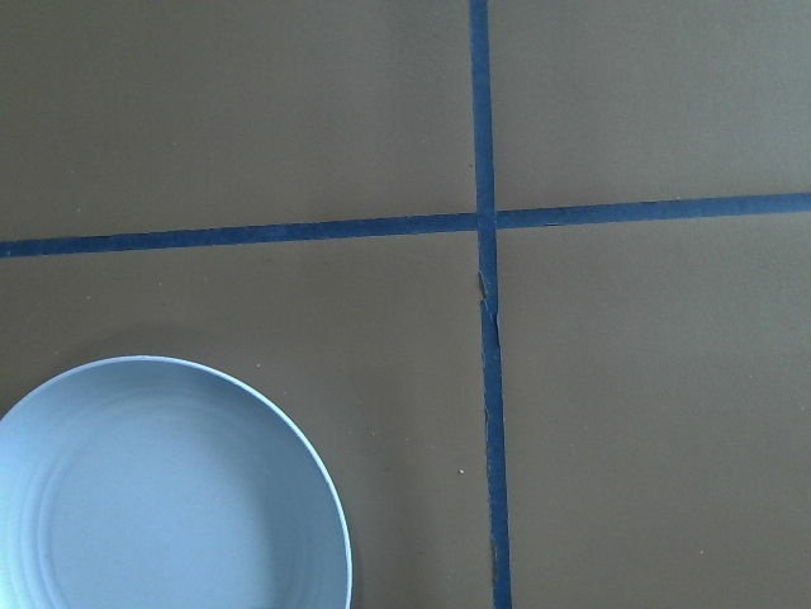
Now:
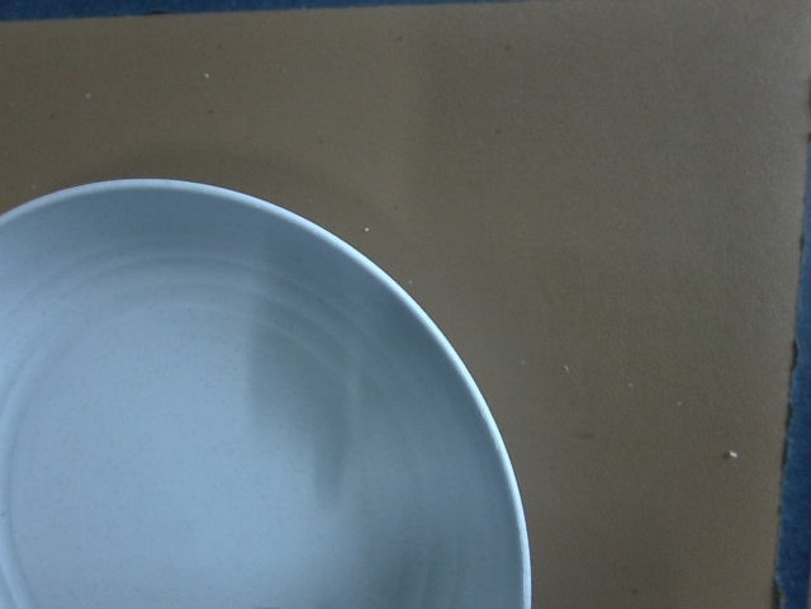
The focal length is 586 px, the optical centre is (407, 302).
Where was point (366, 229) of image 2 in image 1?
[258, 365]
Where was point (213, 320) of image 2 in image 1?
[172, 425]
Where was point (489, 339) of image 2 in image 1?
[330, 421]
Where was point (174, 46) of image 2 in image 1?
[139, 268]
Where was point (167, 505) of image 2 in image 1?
[151, 537]
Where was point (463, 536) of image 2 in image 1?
[321, 532]
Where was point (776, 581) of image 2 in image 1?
[491, 538]
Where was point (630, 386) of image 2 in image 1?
[406, 439]
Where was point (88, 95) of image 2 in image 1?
[88, 298]
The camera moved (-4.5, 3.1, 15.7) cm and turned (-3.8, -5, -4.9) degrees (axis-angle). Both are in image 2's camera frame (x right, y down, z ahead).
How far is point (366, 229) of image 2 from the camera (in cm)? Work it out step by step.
Same point in image 1: (258, 365)
Lens distortion: small
With the camera's turn undone = (258, 365) rotated by (3.8, 5, 4.9) degrees = (309, 315)
Disparity in y = 315 - 229 = 86 px
Pixels from centre = 315 - 302 = 13 px
Depth = (focal length * move down - pixels from centre * move ahead) / disparity = (586 * 3.1 - 13 * 15.7) / 86 = (1816.6 - 204.1) / 86 = 1612.5 / 86 = 18.8 cm
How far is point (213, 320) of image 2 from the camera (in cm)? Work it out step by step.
Same point in image 1: (172, 425)
Lens distortion: small
With the camera's turn undone = (172, 425) rotated by (3.8, 5, 4.9) degrees = (224, 364)
Disparity in y = 364 - 320 = 44 px
Pixels from centre = 364 - 302 = 62 px
Depth = (focal length * move down - pixels from centre * move ahead) / disparity = (586 * 3.1 - 62 * 15.7) / 44 = (1816.6 - 973.4) / 44 = 843.2 / 44 = 19.2 cm
